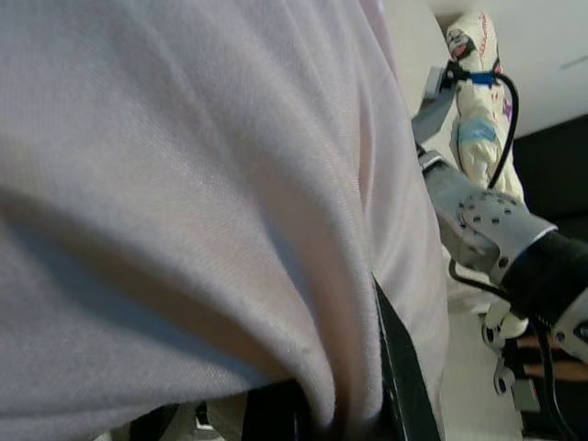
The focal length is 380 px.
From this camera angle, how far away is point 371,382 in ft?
0.204

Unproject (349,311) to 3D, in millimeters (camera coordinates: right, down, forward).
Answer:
(9, 16, 64)

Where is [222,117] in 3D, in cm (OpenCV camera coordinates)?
(-1.2, -1.7, 6.1)

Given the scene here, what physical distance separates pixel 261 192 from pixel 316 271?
0.055ft

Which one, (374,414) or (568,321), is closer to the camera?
(374,414)

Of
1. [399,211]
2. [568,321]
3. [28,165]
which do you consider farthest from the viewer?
[568,321]

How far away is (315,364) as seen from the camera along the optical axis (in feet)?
0.200

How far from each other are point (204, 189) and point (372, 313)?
0.116ft

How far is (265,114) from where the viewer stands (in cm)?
6.2

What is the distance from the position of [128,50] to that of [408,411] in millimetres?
74

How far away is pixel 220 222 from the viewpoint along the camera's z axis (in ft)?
0.198

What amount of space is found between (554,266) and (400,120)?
17.8 centimetres

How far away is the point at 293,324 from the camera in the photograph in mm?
62

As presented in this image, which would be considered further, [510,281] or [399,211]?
[510,281]

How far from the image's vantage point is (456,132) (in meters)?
0.861

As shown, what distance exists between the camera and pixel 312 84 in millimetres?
75

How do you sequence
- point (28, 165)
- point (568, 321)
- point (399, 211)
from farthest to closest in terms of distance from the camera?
1. point (568, 321)
2. point (399, 211)
3. point (28, 165)

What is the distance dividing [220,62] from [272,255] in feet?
0.109

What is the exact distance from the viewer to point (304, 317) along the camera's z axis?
64 mm

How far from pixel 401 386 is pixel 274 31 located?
0.227 ft

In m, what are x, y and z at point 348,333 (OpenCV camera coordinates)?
(0.008, 0.019, 0.064)

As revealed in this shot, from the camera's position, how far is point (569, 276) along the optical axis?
0.763 feet

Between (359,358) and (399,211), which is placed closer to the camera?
(359,358)
